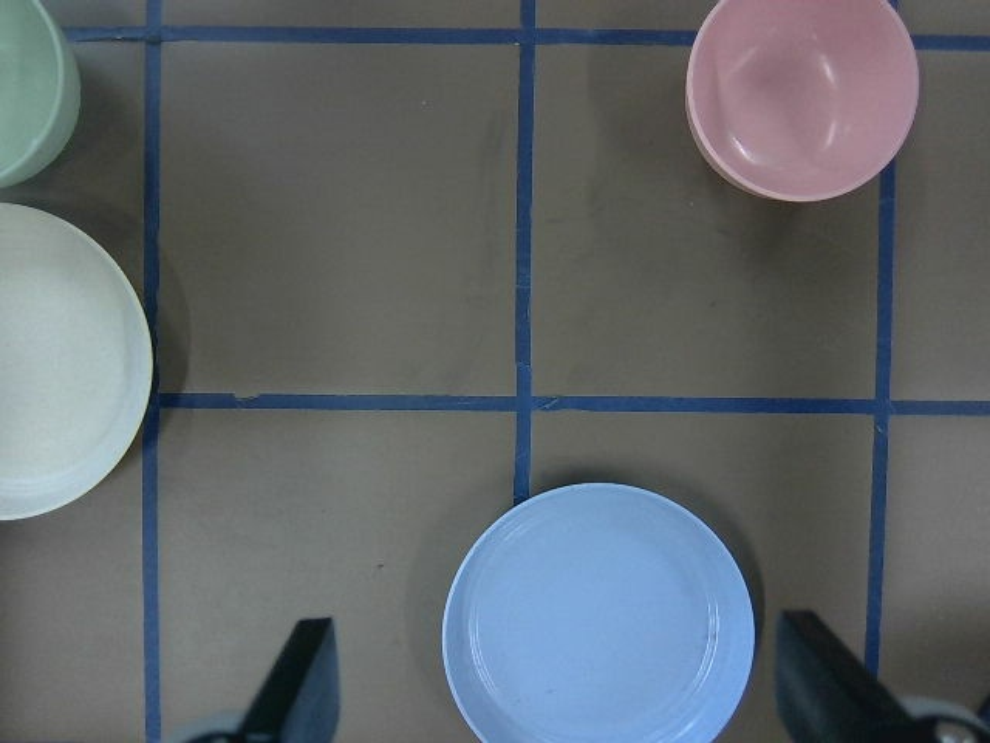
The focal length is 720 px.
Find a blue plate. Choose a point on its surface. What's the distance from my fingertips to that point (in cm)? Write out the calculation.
Where the fingertips would meet: at (551, 630), depth ~ 16.0 cm
Blue plate: at (599, 615), depth ~ 48.0 cm
Forward = object depth - fingertip depth = 48.0 - 16.0 = 32.0 cm
Right of the fingertips ~ 5.6 cm
Down from the fingertips ~ 10.5 cm
Total distance = sqrt(forward**2 + right**2 + down**2) = sqrt(32.0**2 + 5.6**2 + 10.5**2) = 34.1 cm
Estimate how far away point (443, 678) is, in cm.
48.5
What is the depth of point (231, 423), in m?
0.476
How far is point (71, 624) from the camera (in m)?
0.482
